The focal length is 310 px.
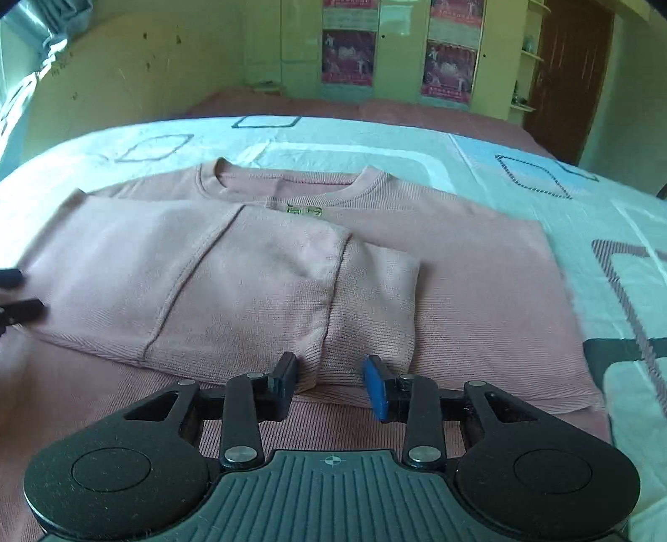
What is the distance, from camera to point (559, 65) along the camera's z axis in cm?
185.8

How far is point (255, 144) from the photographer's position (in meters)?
0.370

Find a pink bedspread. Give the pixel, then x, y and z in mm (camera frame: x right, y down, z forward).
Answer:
(375, 112), at (201, -770, 1370)

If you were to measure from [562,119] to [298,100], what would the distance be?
2.564 metres

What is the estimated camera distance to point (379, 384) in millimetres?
98

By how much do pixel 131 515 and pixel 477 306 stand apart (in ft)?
0.646

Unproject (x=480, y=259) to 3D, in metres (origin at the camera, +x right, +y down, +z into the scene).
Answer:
(0.108, -0.010, 0.215)

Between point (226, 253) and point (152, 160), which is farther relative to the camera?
point (152, 160)

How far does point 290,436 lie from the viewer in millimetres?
127

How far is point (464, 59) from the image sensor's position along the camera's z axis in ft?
5.789

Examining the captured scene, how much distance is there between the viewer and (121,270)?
17.7cm

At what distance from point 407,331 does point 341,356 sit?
0.039m

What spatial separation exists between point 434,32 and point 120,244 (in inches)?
94.78

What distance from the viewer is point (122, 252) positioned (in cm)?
19.0

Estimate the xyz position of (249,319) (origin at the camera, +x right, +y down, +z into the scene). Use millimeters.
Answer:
(-43, 25, 155)

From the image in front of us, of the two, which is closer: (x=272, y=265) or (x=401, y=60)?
(x=272, y=265)

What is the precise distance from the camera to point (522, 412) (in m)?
0.065

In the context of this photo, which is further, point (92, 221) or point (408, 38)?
point (408, 38)
